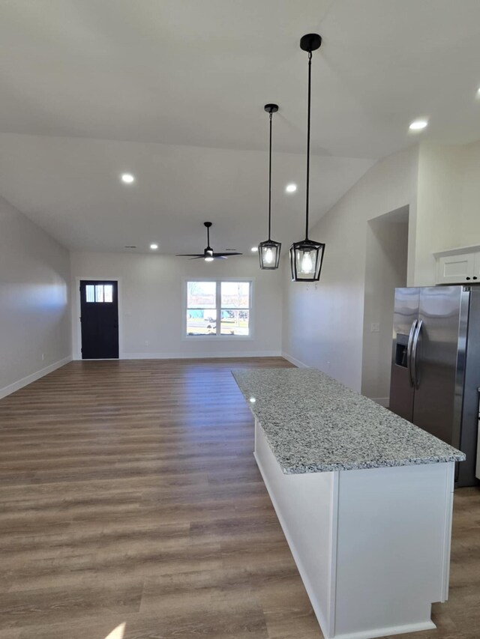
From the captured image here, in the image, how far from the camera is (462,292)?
2666 mm

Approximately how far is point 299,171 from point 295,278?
334 centimetres

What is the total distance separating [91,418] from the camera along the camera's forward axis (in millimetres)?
4363

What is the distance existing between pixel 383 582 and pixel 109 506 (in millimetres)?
1981

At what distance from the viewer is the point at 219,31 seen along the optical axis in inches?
83.4

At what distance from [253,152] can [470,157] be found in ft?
8.33

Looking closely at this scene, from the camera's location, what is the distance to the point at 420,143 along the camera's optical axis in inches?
140

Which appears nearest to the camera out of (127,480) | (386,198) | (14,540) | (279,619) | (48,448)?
(279,619)

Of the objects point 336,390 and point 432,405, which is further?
point 432,405

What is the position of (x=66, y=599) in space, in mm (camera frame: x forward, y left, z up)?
(1727, 928, -1500)

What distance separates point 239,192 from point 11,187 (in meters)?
3.52

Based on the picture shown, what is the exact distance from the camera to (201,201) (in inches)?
216

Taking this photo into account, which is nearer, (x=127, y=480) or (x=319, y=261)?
(x=319, y=261)

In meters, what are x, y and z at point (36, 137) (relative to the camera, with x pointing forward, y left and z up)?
(3.97, 2.50, 2.24)

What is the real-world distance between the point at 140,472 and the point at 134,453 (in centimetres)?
40

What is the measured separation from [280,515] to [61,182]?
527 cm

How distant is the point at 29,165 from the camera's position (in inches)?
176

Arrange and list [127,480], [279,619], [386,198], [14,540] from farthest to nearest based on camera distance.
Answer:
[386,198]
[127,480]
[14,540]
[279,619]

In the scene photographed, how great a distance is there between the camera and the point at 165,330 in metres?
8.47

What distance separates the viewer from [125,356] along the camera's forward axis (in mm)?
8375

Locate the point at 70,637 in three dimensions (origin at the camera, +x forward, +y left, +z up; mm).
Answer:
(1532, 806, -1509)

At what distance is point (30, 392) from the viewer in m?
5.50
